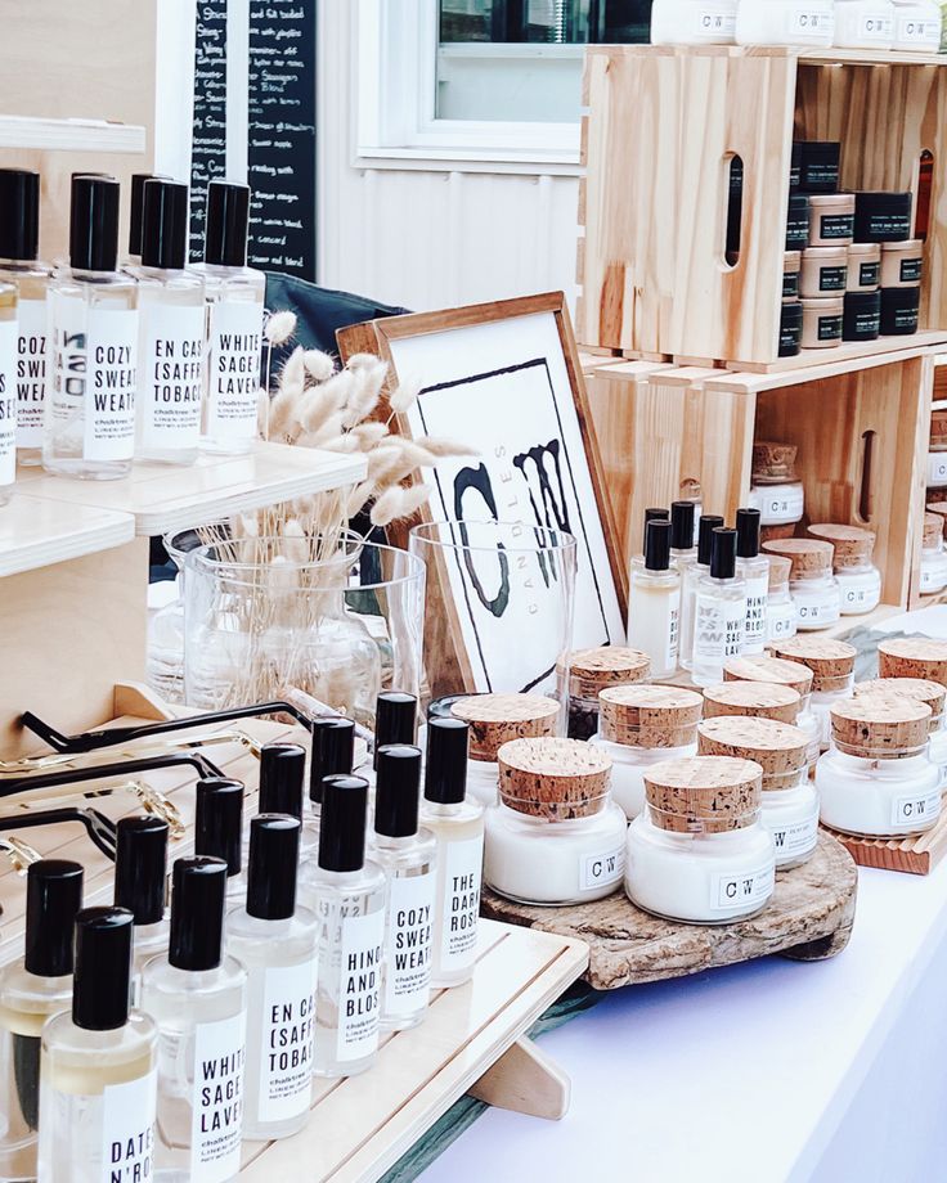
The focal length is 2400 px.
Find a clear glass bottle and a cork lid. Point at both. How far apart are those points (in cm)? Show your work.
Clear glass bottle: pixel (275, 980), depth ≈ 122.4 cm
Cork lid: pixel (704, 794), depth ≈ 152.4 cm
Offset in the image plane ≈ 25.7 cm
Depth offset = 152.4 - 122.4 = 30.0 cm
Total distance = √(offset in the image plane² + depth offset²) = √(25.7² + 30.0²) = 39.5 cm
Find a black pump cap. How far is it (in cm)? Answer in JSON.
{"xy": [52, 916], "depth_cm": 115.5}
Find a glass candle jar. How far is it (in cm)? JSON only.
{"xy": [701, 842], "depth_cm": 153.3}
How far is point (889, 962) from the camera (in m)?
1.60
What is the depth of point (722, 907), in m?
1.52
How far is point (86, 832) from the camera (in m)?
1.40
